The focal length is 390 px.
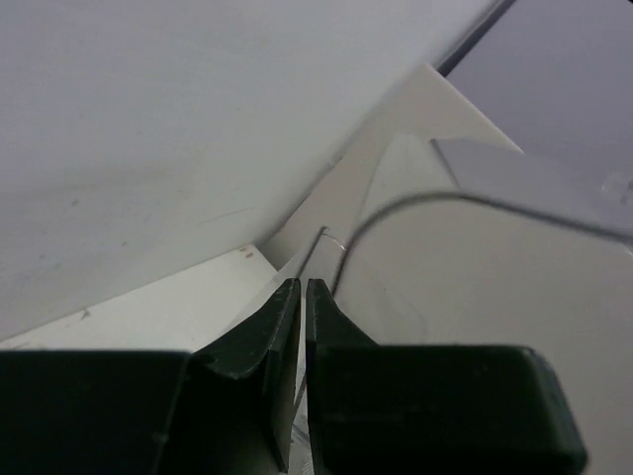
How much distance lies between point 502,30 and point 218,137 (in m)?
0.702

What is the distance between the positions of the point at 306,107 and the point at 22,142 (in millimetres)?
364

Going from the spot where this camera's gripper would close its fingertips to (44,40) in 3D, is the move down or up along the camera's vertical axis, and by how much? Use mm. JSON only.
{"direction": "up", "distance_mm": 131}

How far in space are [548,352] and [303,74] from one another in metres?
0.679

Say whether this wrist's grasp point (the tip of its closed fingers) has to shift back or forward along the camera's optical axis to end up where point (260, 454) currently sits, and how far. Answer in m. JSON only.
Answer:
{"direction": "back", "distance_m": 0.083}

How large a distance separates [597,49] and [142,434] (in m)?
0.995

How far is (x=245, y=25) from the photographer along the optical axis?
32.5 centimetres

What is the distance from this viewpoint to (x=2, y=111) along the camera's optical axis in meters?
0.229

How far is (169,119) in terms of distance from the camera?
0.347 metres

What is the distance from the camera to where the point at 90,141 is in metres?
0.297

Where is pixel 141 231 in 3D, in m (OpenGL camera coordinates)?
(-0.216, 0.014, -0.469)

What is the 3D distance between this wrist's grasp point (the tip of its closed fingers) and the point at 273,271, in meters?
0.763

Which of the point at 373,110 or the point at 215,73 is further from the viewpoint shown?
the point at 373,110

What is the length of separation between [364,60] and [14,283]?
51.4 centimetres

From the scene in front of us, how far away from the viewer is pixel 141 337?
53.7 cm

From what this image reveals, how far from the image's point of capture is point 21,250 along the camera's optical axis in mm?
336

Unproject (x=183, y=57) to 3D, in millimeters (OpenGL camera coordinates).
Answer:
(-107, 146, -303)

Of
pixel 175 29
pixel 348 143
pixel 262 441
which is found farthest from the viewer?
pixel 348 143

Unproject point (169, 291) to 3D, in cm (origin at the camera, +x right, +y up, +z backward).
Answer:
(-24.6, -8.0, -63.3)

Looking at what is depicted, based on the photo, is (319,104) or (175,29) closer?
(175,29)

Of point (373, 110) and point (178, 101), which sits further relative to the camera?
point (373, 110)

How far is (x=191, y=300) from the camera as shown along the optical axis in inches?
25.80

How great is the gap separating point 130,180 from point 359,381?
0.396 m

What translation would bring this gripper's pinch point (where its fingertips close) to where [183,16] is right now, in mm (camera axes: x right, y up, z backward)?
(-90, 177, -122)

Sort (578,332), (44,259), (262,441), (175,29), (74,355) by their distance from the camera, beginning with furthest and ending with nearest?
(578,332) > (44,259) > (175,29) > (262,441) > (74,355)

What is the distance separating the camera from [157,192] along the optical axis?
0.430 meters

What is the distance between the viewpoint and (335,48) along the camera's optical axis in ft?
1.558
